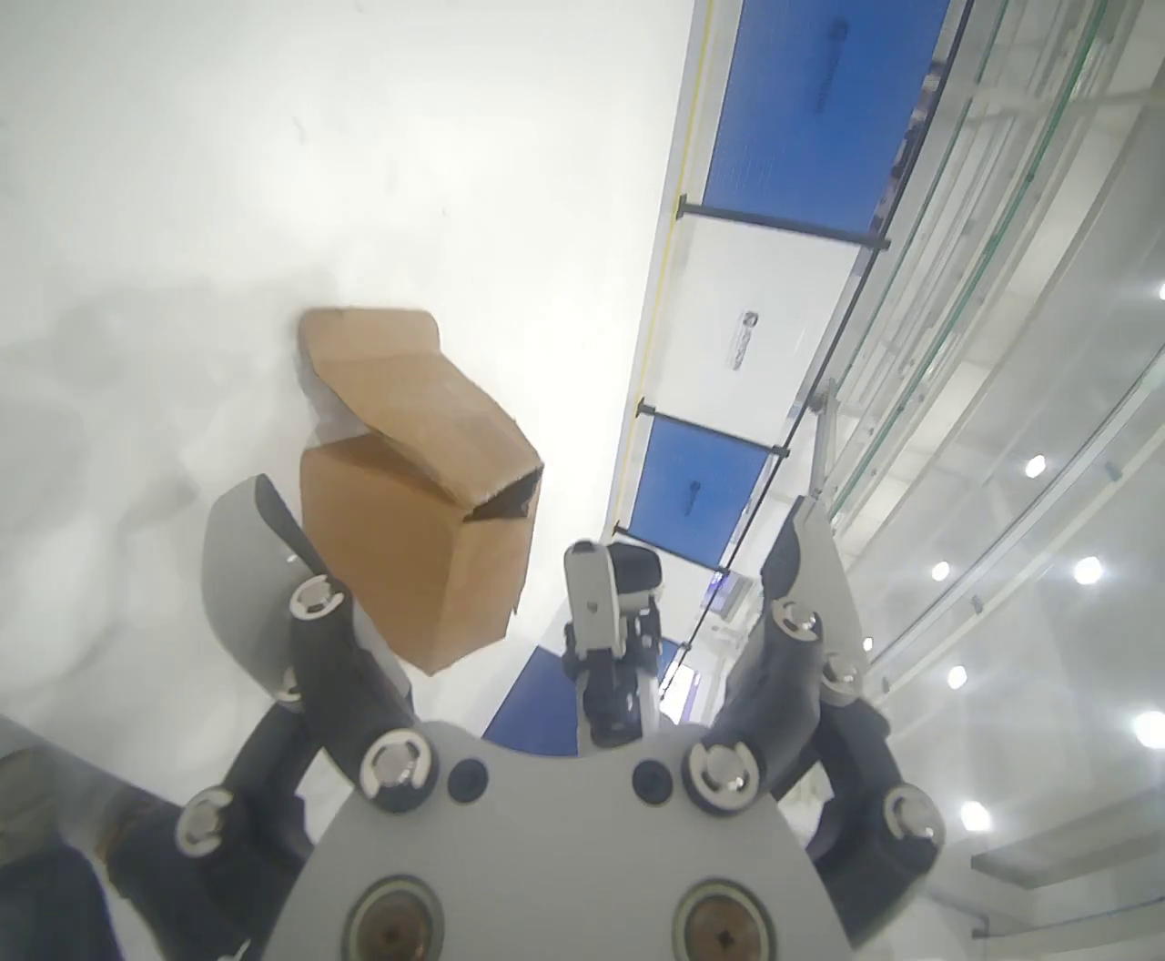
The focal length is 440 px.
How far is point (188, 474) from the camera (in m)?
0.14
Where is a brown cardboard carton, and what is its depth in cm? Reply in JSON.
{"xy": [419, 511], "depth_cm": 16.8}
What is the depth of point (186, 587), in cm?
15.5
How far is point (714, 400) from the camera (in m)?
3.37
